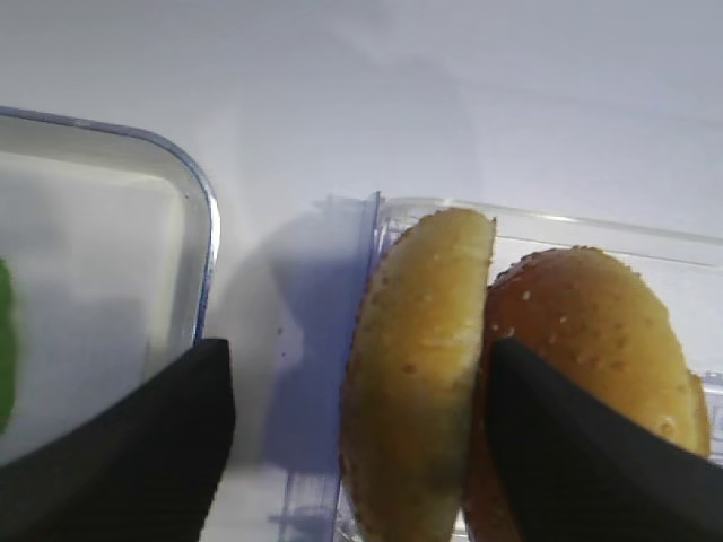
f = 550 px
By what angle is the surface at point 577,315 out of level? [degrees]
51
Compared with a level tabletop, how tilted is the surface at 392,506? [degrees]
39
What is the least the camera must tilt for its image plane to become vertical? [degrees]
84
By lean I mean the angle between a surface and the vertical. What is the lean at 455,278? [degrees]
59
